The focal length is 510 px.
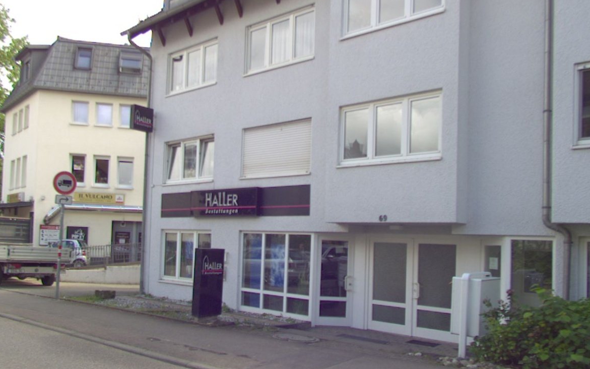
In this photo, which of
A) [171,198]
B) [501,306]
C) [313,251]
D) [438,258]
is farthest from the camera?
[171,198]

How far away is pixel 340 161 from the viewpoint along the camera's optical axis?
10648 millimetres

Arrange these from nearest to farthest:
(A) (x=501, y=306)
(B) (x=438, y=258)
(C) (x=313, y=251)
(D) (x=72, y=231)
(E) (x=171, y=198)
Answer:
(A) (x=501, y=306)
(B) (x=438, y=258)
(C) (x=313, y=251)
(E) (x=171, y=198)
(D) (x=72, y=231)

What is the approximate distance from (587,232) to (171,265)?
36.6 feet

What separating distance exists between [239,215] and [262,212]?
1.93 feet

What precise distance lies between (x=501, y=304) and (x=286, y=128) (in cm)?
628

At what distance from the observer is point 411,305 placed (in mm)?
12430

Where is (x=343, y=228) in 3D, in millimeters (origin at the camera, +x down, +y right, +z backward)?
(922, 1035, -10927)

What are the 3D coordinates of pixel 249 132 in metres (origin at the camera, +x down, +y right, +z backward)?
(-1.27, -1.18, -13.01)

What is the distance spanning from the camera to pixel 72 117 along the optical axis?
2683cm

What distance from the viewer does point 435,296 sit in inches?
410

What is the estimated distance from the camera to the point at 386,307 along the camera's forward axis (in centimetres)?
1177

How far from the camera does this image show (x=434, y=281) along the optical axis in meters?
10.4

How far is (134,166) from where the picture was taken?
27176mm

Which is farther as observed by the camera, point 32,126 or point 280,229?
point 32,126

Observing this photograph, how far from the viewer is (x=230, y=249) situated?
510 inches

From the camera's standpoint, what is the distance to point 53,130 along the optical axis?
26.3 m

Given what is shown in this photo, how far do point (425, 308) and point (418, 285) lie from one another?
47cm

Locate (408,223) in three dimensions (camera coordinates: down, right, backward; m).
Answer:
(0.77, 2.26, -10.31)

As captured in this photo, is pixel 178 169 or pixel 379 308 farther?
pixel 178 169

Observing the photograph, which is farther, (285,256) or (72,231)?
(72,231)

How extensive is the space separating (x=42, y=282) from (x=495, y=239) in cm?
1455

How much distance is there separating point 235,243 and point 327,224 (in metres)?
2.84
